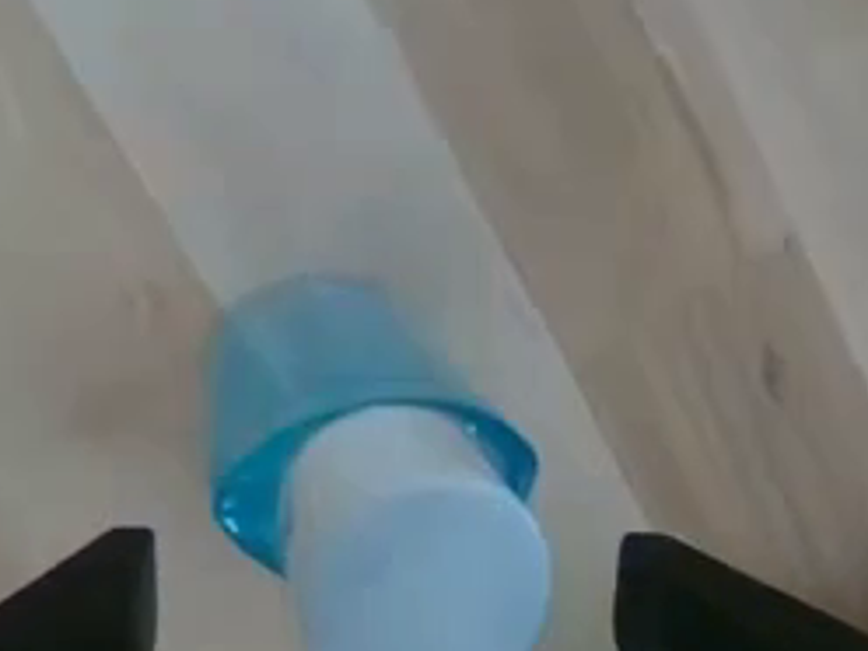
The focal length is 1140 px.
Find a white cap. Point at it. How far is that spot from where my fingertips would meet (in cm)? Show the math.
Where the fingertips would meet: at (390, 575), depth ~ 10.9 cm
White cap: at (414, 540), depth ~ 10.0 cm
Ahead = object depth - fingertip depth = 10.0 - 10.9 = -0.9 cm
Right of the fingertips ~ 0.1 cm
Down from the fingertips ~ -0.5 cm
Straight-line distance = sqrt(ahead**2 + right**2 + down**2) = sqrt((-0.9)**2 + 0.1**2 + (-0.5)**2) = 1.0 cm
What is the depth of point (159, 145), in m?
0.173
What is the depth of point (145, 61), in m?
0.170
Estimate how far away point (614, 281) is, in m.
0.184
